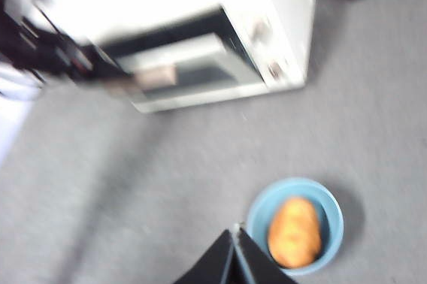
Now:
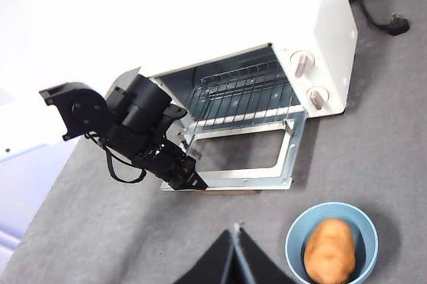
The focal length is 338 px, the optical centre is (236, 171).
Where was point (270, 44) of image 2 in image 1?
[222, 9]
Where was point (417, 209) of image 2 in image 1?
[380, 183]
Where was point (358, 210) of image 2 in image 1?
[322, 188]
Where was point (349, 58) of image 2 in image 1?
[308, 25]
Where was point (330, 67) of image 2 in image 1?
[289, 33]
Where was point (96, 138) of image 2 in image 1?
moved
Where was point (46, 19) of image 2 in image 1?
out of view
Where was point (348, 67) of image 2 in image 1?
[307, 34]
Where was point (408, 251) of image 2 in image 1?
[372, 226]
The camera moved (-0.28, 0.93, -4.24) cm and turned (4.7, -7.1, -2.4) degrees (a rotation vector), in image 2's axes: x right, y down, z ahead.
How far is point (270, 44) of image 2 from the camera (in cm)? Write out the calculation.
In image 1: (222, 9)
Lens distortion: small
With the camera's turn undone = (222, 9) rotated by (-4.7, 7.1, 2.4) degrees = (270, 42)
Disparity in y = 42 - 44 = -2 px, too small to triangulate
Depth by eye ~ 50.8 cm
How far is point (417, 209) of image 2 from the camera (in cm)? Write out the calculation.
In image 1: (380, 183)
Lens distortion: small
With the camera's turn undone = (380, 183) rotated by (-4.7, 7.1, 2.4) degrees = (433, 220)
Disparity in x = 433 - 417 = 16 px
Pixels from centre = 433 - 236 = 197 px
Depth = (focal length * move right - pixels from centre * move ahead) / disparity = (338 * (-0.28) - 197 * (-4.24)) / 16 = (-94.64 - (-835.28)) / 16 = 740.64 / 16 = 46.3 cm
